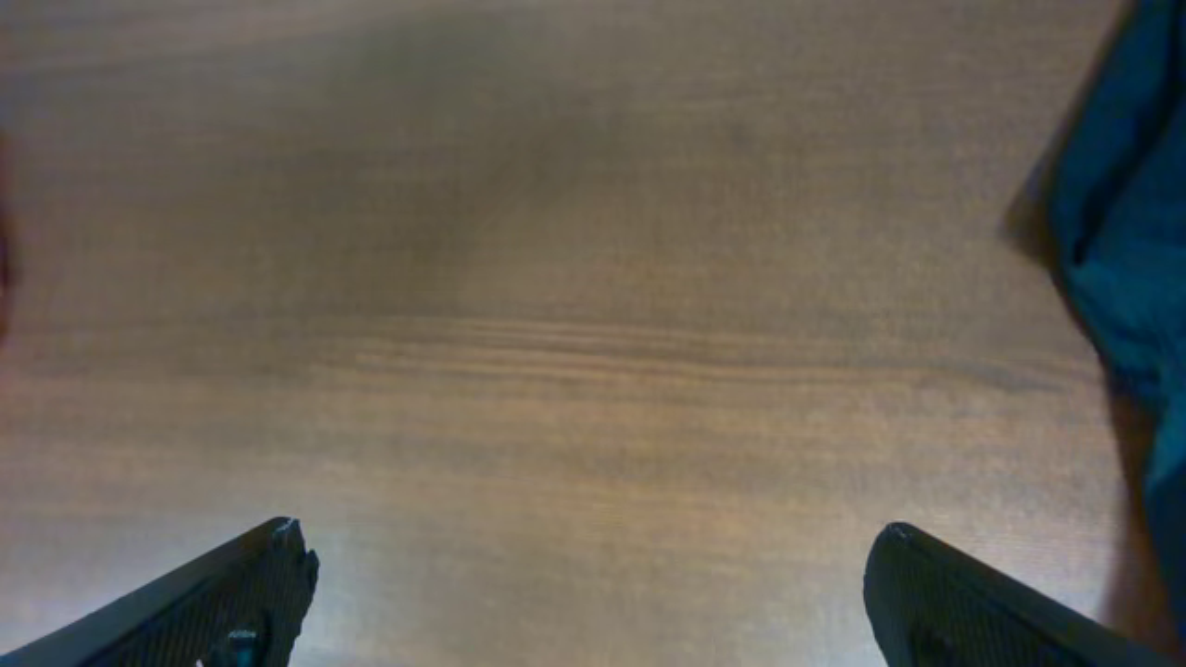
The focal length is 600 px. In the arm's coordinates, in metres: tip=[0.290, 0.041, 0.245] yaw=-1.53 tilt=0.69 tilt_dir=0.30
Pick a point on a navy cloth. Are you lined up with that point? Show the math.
Navy cloth: pixel (1118, 195)
Going straight down, the gripper lands at: (684, 498)
Error right in the image ≈ 0.223 m
Error up in the image ≈ 0.151 m
Image right, in the arm's axes = (cos(yaw), sin(yaw)) = (cos(-1.53), sin(-1.53)) = (0.041, -0.999)
Image up, in the arm's axes = (-sin(yaw), cos(yaw)) = (0.999, 0.041)
Move = error right × image right + error up × image up = 0.223 × (0.041, -0.999) + 0.151 × (0.999, 0.041) = (0.160, -0.217) m
Goal = tip + move = (0.290, 0.041) + (0.160, -0.217) = (0.450, -0.176) m
Length of the move = √(0.160² + (-0.217)²) = 0.270 m
Lined up (within 0.02 m)? 0.270 ≥ 0.02, so no
